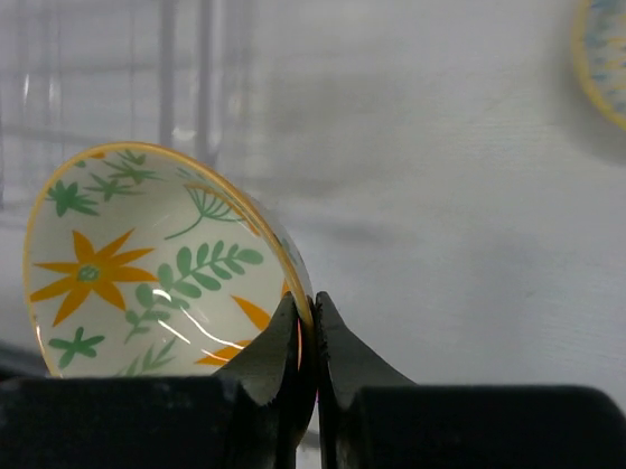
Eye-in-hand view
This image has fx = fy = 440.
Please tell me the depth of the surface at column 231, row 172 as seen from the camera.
386 mm
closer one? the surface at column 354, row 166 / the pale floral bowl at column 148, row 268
the pale floral bowl at column 148, row 268
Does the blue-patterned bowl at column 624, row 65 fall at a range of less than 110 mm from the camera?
no
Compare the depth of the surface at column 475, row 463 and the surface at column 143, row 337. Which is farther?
the surface at column 143, row 337
